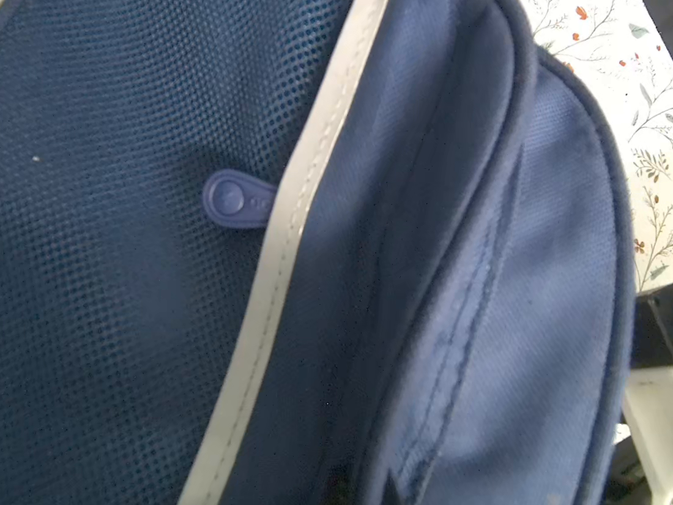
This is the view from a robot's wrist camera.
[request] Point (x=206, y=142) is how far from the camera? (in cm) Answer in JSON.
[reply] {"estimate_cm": 10.6}
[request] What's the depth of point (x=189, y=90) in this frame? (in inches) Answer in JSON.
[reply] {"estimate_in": 4.3}
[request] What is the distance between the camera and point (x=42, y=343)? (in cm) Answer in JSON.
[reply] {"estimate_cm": 10.8}
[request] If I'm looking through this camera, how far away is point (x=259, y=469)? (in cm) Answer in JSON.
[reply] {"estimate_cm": 10.4}
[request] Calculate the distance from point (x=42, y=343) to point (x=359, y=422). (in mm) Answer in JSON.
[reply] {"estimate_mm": 82}
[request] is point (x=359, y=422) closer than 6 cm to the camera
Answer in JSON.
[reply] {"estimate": false}
